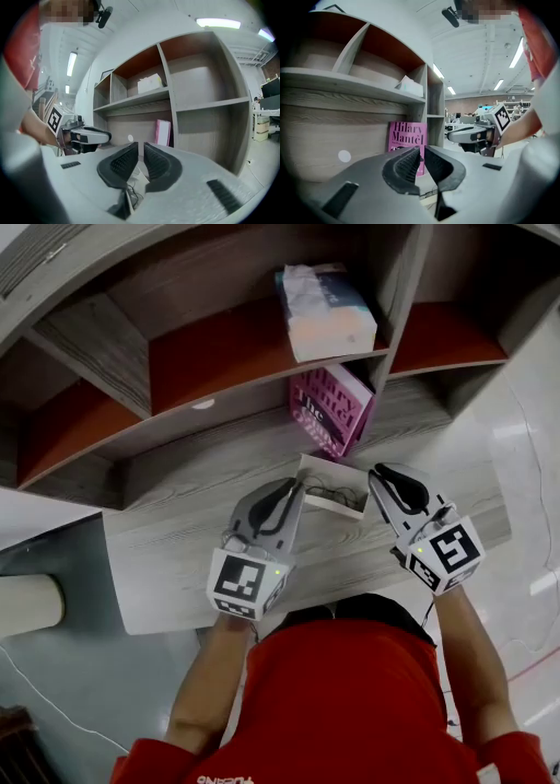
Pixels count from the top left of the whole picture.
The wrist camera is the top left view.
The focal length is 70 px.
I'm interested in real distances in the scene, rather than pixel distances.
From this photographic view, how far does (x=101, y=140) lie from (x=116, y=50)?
37.49 inches

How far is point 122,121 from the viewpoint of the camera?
48.2 cm

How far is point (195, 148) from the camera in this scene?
22.6cm

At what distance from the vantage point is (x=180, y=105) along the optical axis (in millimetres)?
278

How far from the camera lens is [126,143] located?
1.509 feet

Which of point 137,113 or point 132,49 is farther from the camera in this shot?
point 132,49

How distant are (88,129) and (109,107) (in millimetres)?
251

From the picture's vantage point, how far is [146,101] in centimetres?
32.8

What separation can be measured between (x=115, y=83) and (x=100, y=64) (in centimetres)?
93.2

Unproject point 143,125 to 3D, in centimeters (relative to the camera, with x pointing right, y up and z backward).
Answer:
(1.7, -8.7, -38.4)

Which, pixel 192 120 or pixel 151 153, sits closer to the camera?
pixel 151 153

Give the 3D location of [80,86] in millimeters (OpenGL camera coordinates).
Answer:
(-2326, 904, -1955)

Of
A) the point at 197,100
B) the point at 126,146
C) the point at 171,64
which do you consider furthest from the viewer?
the point at 171,64

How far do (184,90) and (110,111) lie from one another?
548 millimetres

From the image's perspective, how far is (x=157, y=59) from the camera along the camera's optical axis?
0.289 metres

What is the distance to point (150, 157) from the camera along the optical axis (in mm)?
91

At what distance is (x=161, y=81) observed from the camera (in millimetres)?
207
